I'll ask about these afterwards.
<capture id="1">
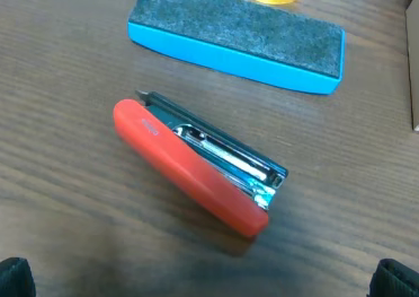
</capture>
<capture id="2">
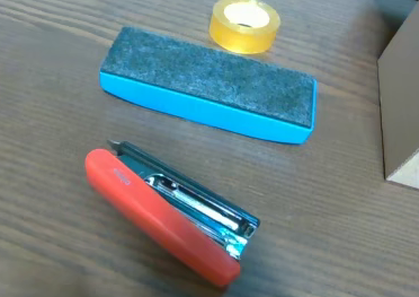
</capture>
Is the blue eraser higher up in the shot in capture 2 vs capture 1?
no
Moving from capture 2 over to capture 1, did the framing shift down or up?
down
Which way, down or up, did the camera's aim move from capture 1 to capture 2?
up
